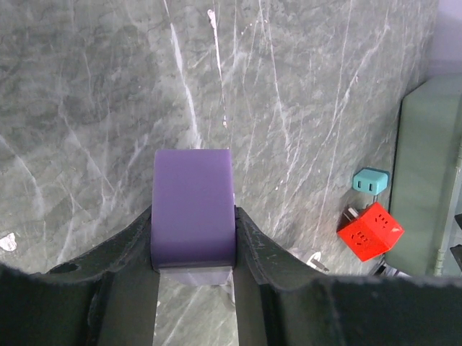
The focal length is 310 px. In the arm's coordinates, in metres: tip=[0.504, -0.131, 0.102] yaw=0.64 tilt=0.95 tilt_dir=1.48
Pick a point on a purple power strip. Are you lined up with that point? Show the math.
Purple power strip: at (193, 208)
Where the gripper would land if lowered vertically: (115, 177)
Offset right in the image ≈ -0.023 m, after correcting for the viewing angle (in raw pixels, the point is right of the landing spot)
Offset up in the image ≈ 0.013 m, after correcting for the viewing angle (in raw pixels, the point is below the landing spot)
Image right, in the arm's axes = (cos(yaw), sin(yaw)) = (cos(0.64), sin(0.64)) = (0.802, 0.597)
Image up, in the arm's axes = (-sin(yaw), cos(yaw)) = (-0.597, 0.802)
Move = offset right × image right + offset up × image up = -0.023 × (0.802, 0.597) + 0.013 × (-0.597, 0.802) = (-0.026, -0.003) m
New position = tip + move = (0.504, -0.131) + (-0.026, -0.003) = (0.478, -0.134) m
Distance to move = √((-0.026)² + (-0.003)²) = 0.026 m
Lined up (within 0.02 m)? 0.026 ≥ 0.02, so no
